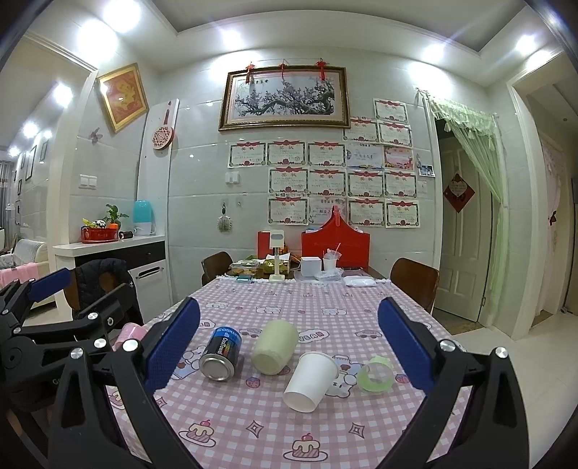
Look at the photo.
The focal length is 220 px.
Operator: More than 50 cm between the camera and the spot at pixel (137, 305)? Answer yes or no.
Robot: yes
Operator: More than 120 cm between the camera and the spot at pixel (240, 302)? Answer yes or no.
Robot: no
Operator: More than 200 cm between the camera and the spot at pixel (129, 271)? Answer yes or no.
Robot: no
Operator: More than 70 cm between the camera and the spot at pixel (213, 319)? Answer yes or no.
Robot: no
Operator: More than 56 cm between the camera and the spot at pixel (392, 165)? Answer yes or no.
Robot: yes
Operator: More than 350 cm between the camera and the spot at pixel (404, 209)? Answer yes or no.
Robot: no
